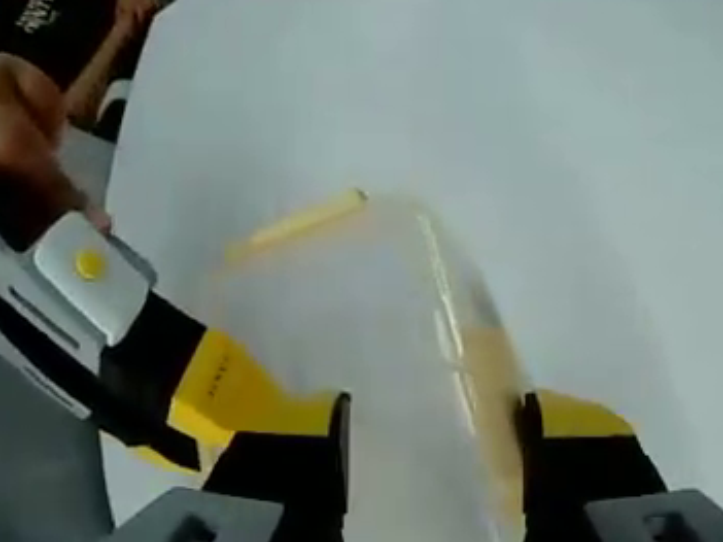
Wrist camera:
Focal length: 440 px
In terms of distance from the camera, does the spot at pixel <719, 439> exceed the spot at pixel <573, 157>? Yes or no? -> No
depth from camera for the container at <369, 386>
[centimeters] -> 20.9 cm from the camera.
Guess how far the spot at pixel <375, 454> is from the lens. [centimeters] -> Estimated at 19.7 cm.
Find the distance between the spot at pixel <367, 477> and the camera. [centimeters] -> Close to 19.3 cm.
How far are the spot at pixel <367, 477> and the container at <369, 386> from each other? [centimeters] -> 4.5 cm or so.
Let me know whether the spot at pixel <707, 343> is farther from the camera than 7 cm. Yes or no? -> Yes
